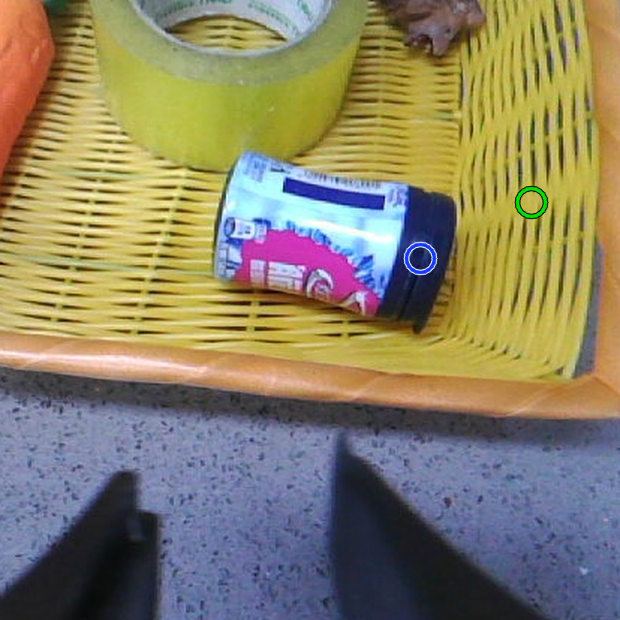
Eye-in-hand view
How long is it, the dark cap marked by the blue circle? 4.4cm
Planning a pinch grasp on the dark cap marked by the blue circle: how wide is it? 1.7cm
